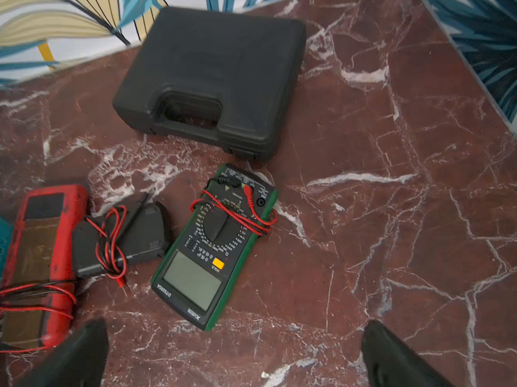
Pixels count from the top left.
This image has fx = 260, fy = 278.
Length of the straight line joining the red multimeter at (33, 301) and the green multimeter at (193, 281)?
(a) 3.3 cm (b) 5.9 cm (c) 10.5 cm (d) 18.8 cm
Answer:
d
